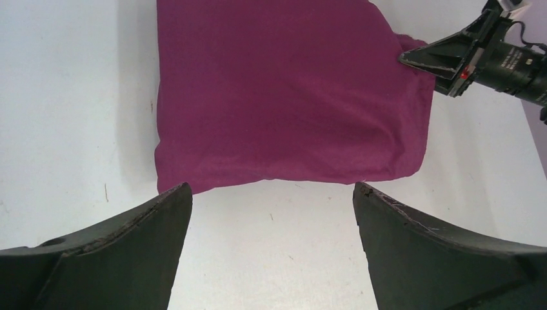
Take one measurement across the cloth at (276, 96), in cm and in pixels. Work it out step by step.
True size ≈ 39.9 cm
Opposite edges: (159, 96), (431, 96)
Apparent size = 431 − 159 = 272 px
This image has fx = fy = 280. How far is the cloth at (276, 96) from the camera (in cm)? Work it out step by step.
Distance = focal length × true size ÷ apparent size = 280 × 39.9 ÷ 272 = 41.1 cm
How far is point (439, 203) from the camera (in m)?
0.523
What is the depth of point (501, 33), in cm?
34.7
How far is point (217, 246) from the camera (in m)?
0.409
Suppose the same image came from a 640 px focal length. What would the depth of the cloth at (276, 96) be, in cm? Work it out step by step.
Distance = focal length × true size ÷ apparent size = 640 × 39.9 ÷ 272 = 93.9 cm
